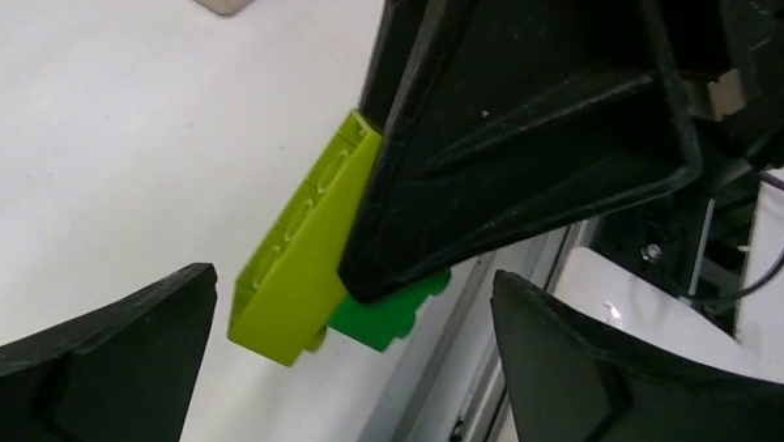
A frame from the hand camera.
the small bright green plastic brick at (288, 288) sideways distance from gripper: left by 14 millimetres
